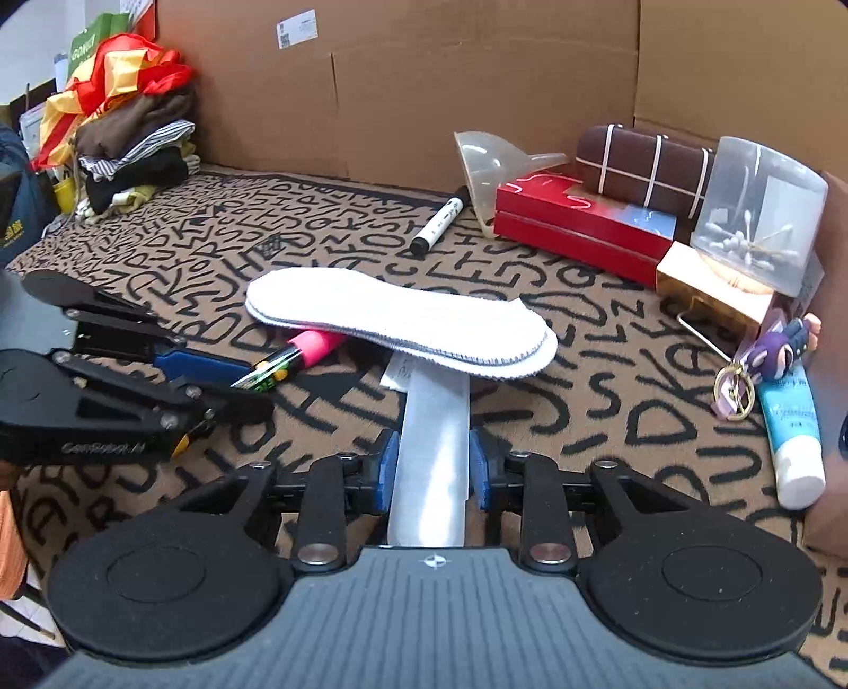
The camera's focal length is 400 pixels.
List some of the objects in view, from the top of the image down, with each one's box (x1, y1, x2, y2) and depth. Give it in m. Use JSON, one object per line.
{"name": "brown striped case", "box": [577, 125, 713, 220], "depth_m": 0.253}
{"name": "clear plastic funnel", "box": [455, 131, 569, 238], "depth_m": 0.321}
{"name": "red box", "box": [494, 173, 677, 289], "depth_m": 0.279}
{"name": "black and white marker", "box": [410, 186, 470, 257], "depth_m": 0.318}
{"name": "gold box", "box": [656, 242, 774, 333], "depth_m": 0.195}
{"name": "white insole", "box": [246, 268, 549, 365], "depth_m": 0.199}
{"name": "white insole", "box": [245, 303, 558, 379], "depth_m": 0.170}
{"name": "purple figurine keychain", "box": [713, 313, 822, 421], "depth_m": 0.162}

